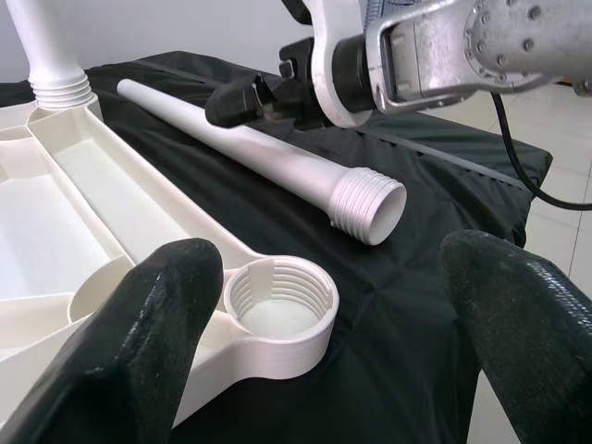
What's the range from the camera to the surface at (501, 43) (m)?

about 0.167 m

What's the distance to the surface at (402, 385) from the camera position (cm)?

about 19.4 cm

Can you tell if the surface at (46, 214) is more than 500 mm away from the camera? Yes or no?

no

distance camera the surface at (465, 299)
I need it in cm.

about 8.9 cm

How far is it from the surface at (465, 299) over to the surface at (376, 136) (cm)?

about 35.8 cm

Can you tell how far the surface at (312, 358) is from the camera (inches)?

about 7.1 in

